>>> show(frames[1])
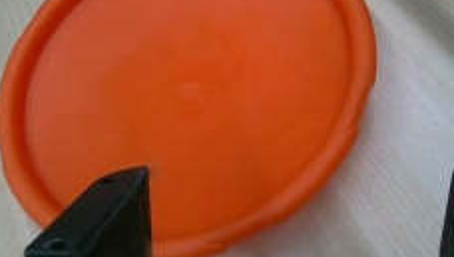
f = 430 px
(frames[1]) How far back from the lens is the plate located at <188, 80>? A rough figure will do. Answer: 19 centimetres.
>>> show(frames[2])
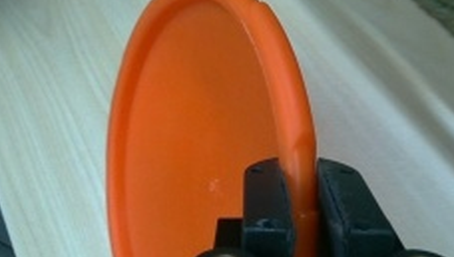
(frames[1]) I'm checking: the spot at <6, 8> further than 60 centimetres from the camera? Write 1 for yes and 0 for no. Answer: 0
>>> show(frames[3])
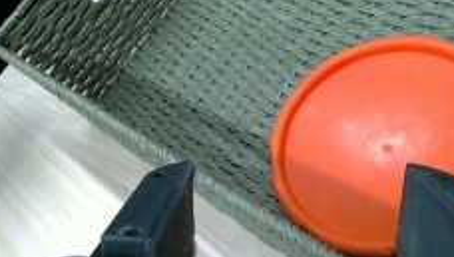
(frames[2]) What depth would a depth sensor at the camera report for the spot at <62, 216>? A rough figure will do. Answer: 24 centimetres.
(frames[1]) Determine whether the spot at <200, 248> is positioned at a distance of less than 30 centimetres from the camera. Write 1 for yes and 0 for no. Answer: 1
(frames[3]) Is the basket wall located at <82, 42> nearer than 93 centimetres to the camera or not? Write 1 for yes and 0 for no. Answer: 1
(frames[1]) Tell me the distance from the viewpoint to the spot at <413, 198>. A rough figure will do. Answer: 14 centimetres.
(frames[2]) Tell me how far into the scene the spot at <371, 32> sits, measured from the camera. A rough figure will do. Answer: 22 centimetres.
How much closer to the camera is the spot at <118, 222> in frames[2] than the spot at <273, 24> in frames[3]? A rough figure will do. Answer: 18 centimetres.
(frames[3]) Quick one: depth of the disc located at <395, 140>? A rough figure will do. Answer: 26 centimetres.
